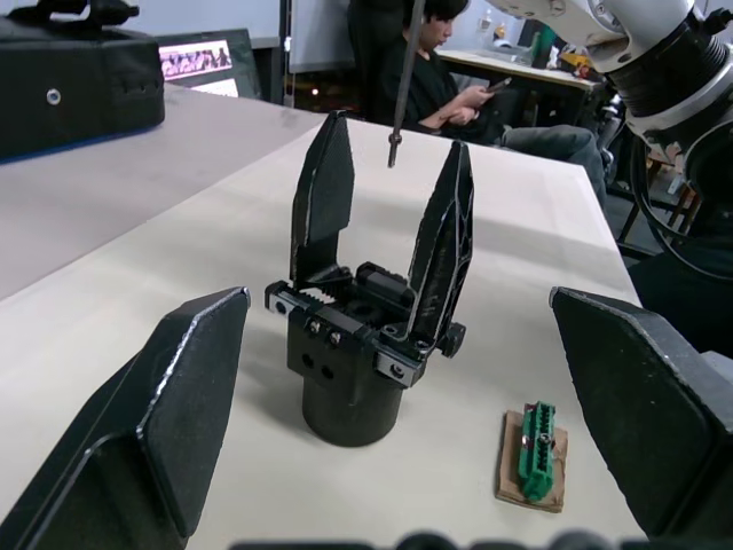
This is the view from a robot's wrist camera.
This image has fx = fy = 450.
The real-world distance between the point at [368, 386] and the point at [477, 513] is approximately 2.9 in.
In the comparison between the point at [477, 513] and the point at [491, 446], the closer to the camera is the point at [477, 513].
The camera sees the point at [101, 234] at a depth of 13.7 in.
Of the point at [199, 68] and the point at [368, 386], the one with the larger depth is the point at [199, 68].
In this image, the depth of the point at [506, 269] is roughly 14.5 in.
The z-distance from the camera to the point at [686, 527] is 2.5 in.
